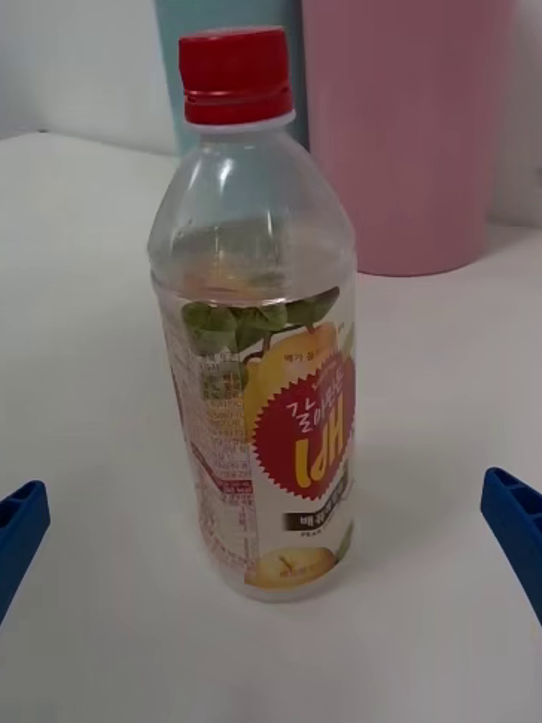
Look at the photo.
Query: Which one is deeper in the image, pixel (88, 644) or the bottle seen at (255, 337)?
Result: Comparing pixel (88, 644) and the bottle seen at (255, 337), the more distant object is pixel (88, 644).
Query: Is pixel (33, 170) or pixel (157, 720) the nearer one?
Result: In this photo, of pixel (33, 170) and pixel (157, 720), the one closer to the camera is pixel (157, 720).
Query: Is it pixel (261, 172) or pixel (154, 23) that's farther from the camera?
Result: Of the two, pixel (261, 172) and pixel (154, 23), the farther is pixel (154, 23).
Query: Report the depth value at pixel (122, 607).
Result: Pixel (122, 607) sits 9.7 inches from the camera.
Query: Find the depth of pixel (244, 392).
Result: The camera sees pixel (244, 392) at a depth of 7.4 inches.
